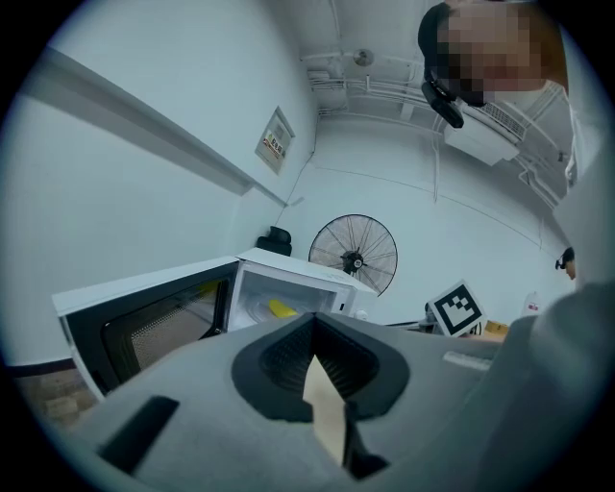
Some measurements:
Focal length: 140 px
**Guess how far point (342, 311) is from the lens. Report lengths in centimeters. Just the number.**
42.8

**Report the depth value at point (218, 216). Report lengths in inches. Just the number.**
43.7

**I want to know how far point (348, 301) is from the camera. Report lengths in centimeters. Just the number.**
42.0

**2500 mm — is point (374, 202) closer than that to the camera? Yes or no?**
Yes

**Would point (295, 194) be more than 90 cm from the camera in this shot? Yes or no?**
Yes

